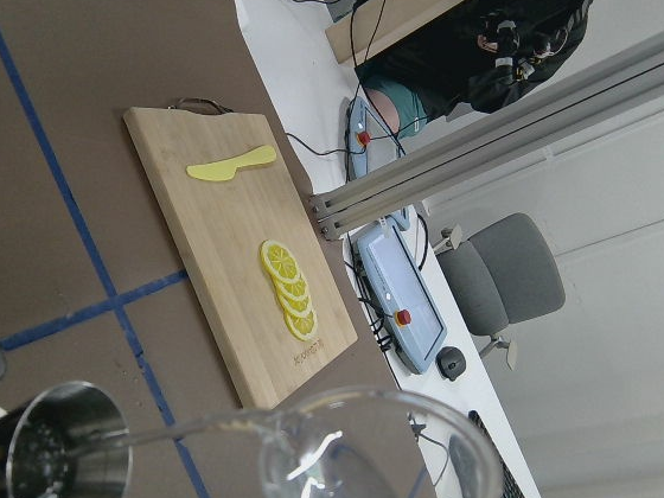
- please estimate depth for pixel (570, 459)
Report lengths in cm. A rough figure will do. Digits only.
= 241
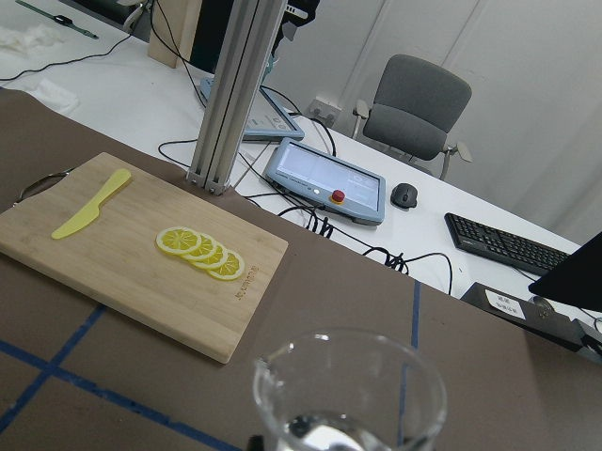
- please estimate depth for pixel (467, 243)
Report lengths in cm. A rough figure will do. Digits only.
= 111
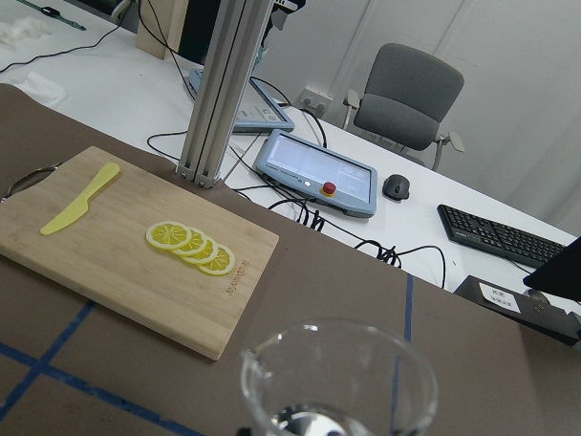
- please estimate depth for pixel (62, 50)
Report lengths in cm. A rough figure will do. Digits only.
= 114
